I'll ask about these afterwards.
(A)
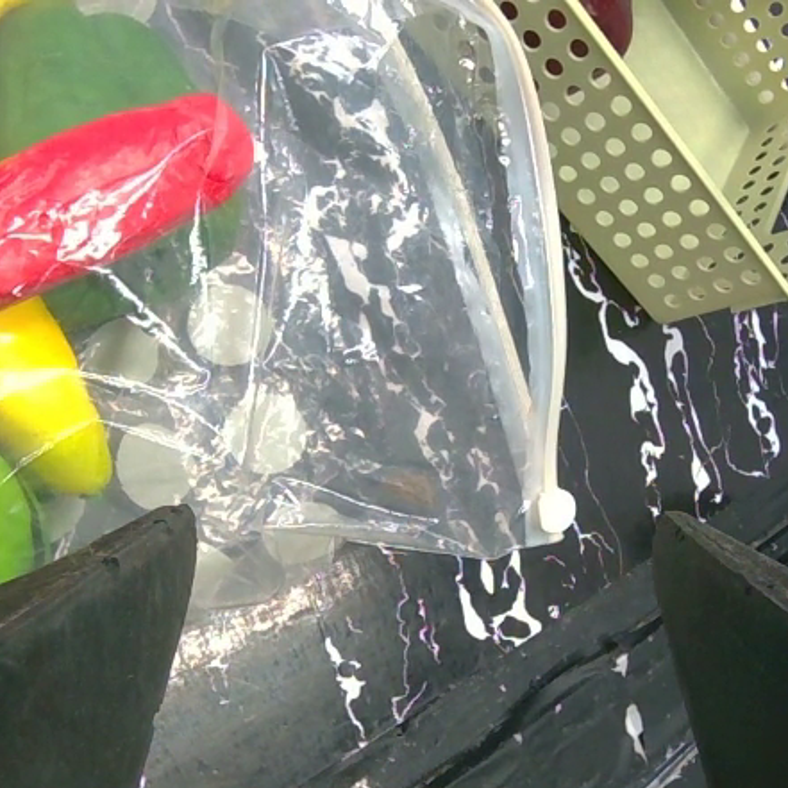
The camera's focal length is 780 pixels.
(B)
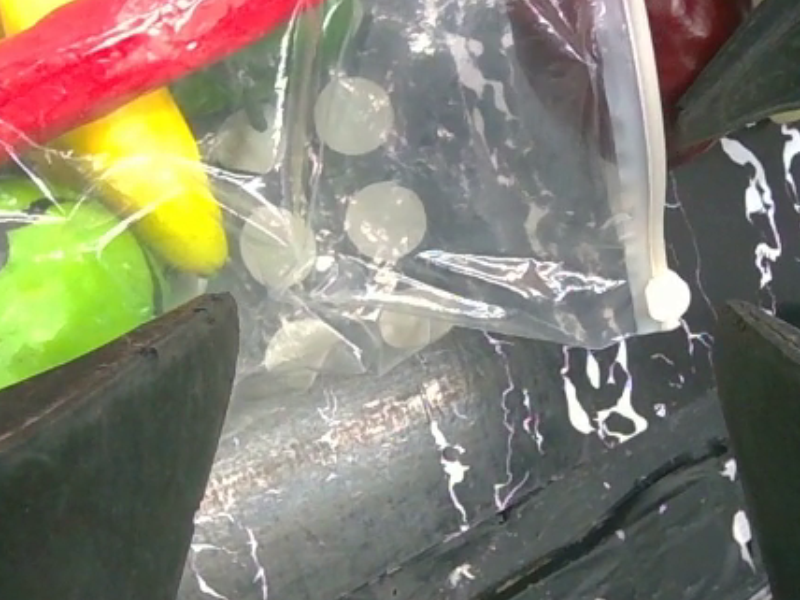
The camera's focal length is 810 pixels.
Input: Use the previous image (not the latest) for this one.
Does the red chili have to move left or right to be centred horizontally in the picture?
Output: right
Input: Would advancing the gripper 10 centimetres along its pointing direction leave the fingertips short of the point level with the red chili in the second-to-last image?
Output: no
